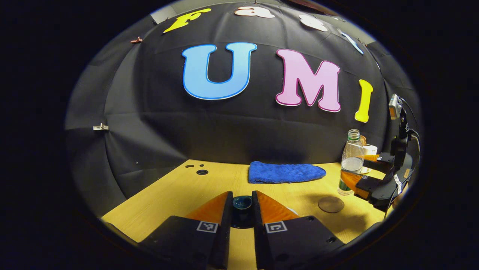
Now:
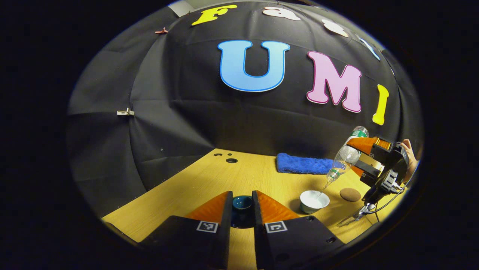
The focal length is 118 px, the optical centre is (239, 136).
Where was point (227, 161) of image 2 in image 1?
[198, 173]
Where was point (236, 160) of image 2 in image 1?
[207, 172]
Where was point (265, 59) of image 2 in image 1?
[229, 62]
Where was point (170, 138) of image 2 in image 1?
[143, 151]
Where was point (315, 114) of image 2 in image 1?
[287, 118]
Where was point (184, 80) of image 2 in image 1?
[152, 91]
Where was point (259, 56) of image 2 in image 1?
[224, 59]
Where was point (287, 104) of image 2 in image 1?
[255, 110]
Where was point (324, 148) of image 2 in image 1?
[301, 153]
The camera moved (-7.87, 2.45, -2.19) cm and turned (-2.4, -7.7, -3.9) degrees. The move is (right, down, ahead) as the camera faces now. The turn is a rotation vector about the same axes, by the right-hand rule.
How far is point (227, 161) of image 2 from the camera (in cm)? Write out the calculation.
Same point in image 1: (198, 173)
Lens distortion: too large to triangulate
Depth ~ 54.6 cm
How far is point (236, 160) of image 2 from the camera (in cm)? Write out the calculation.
Same point in image 1: (207, 172)
Lens distortion: too large to triangulate
Depth ~ 56.7 cm
